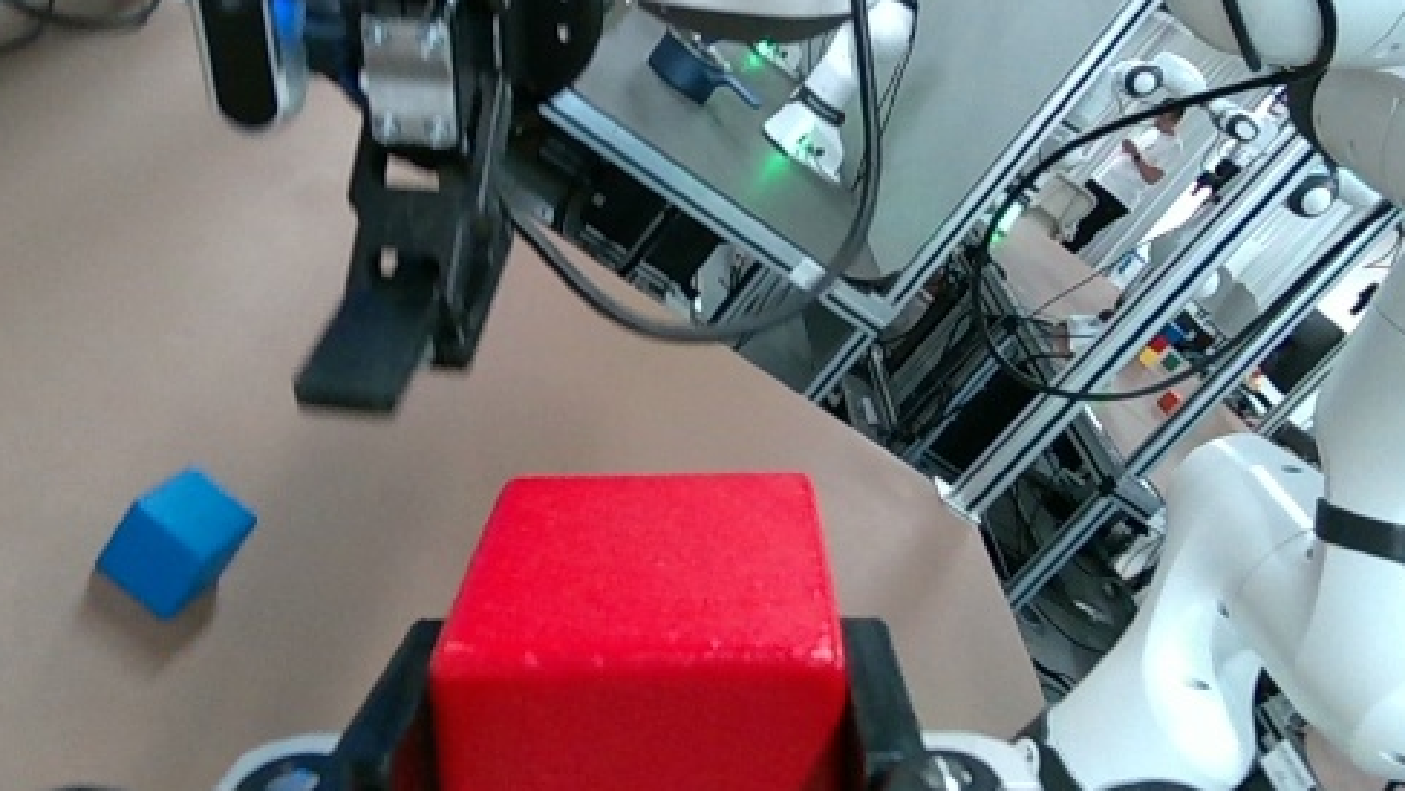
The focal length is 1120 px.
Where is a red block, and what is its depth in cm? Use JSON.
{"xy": [639, 674], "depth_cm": 13.1}
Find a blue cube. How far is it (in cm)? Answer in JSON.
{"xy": [177, 538], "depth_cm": 53.6}
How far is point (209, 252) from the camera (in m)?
0.803
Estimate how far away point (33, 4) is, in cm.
90.5
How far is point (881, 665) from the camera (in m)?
0.143
